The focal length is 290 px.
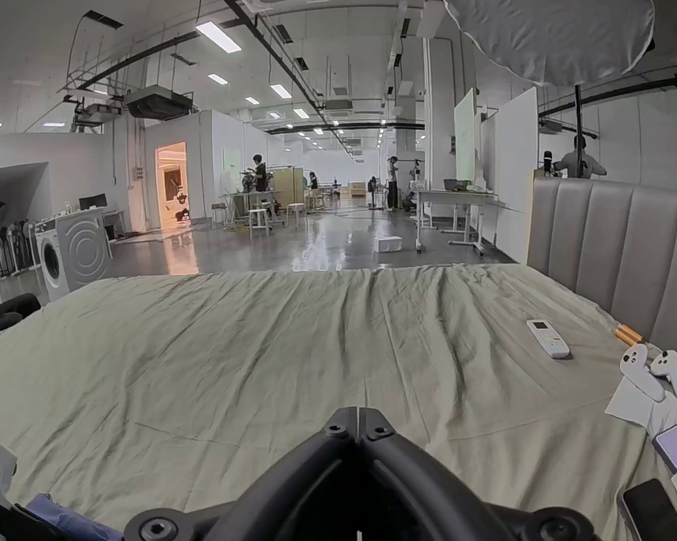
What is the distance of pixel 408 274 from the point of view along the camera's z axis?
3.120 ft

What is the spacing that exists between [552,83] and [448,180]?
2.79 metres

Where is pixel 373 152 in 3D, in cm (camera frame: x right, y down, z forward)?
(85.2, -305.7, 708.3)

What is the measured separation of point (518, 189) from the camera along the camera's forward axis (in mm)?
2498

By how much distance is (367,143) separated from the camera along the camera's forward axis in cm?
704.8

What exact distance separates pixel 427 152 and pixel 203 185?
17.341 ft

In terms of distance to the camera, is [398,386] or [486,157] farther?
[486,157]

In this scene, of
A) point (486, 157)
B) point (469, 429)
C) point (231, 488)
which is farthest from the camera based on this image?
point (486, 157)

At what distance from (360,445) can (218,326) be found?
0.63m

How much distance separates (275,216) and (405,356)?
603.3 cm

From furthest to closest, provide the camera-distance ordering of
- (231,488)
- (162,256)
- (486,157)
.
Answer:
(162,256) > (486,157) > (231,488)

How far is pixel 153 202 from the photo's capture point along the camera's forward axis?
6.60m

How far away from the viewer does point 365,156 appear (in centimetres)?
713.8

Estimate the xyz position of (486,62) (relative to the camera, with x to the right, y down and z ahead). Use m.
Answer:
(3.258, -4.840, 4.977)

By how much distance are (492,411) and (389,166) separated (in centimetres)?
729.4

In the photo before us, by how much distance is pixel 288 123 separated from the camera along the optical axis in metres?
7.33

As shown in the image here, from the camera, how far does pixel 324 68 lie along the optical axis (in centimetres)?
661.5

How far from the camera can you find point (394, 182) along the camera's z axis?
6979 mm

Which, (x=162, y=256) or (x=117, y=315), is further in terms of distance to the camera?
(x=162, y=256)

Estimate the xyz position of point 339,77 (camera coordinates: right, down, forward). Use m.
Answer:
(-0.051, -5.262, 6.839)

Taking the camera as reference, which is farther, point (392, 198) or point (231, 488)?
point (392, 198)

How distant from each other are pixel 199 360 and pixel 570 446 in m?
0.62

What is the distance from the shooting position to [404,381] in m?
0.43
